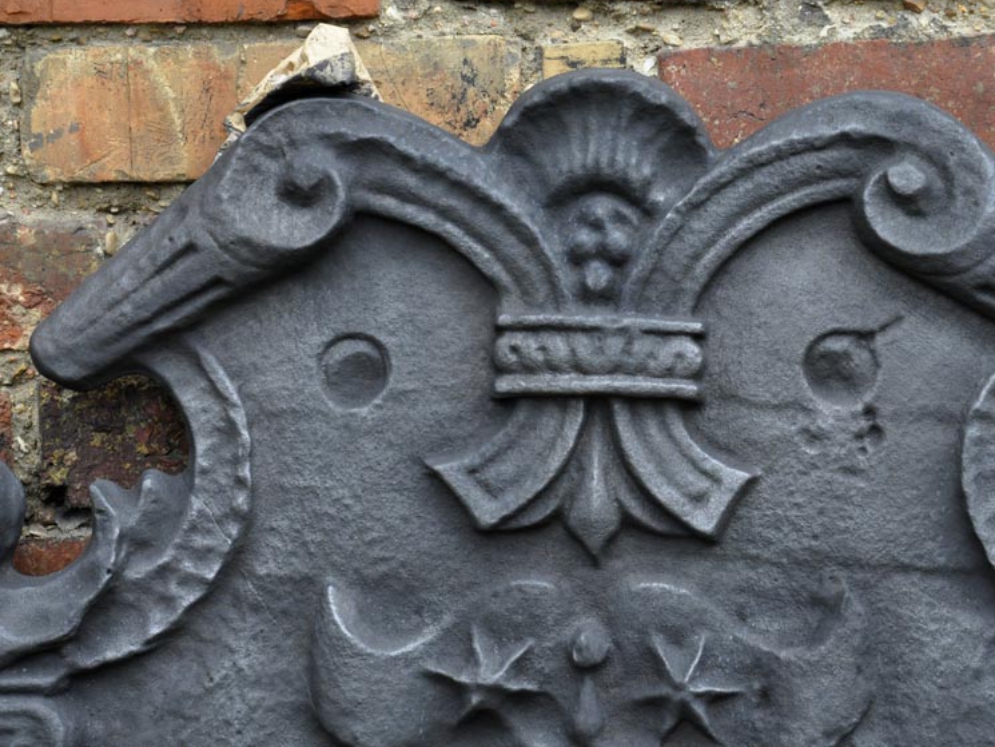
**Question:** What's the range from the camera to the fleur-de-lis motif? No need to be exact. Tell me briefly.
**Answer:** About 0.93 metres.

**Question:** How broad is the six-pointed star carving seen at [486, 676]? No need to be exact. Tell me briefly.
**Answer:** Approximately 0.04 metres.

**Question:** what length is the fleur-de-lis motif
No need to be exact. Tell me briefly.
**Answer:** Roughly 0.20 metres.

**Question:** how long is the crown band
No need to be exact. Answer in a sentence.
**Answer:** My estimate is 0.09 metres.

